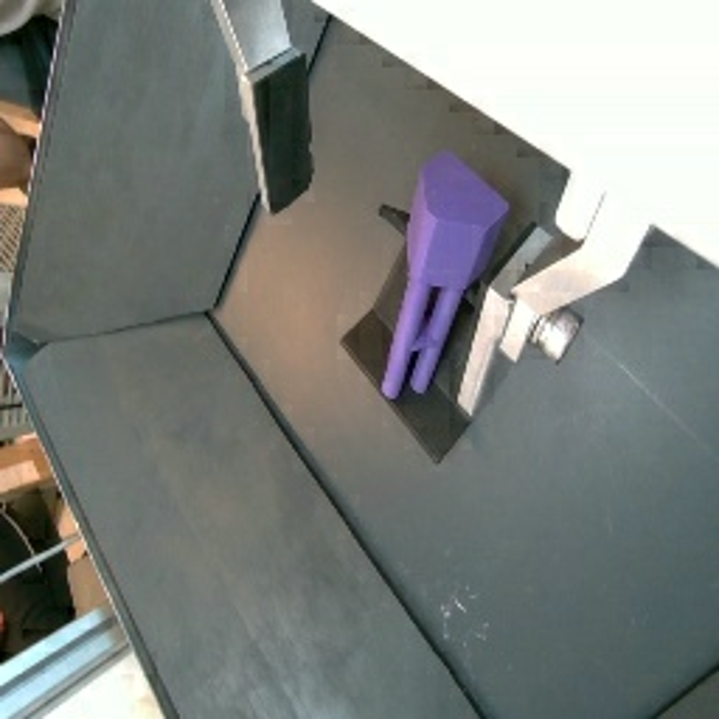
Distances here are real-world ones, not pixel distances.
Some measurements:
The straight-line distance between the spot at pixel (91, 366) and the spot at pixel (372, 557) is 37 centimeters.
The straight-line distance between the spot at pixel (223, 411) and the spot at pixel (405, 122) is 30 centimeters.
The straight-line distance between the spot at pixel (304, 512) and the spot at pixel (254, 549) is 6 centimeters.
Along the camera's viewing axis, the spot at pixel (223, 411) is 49 centimeters out.
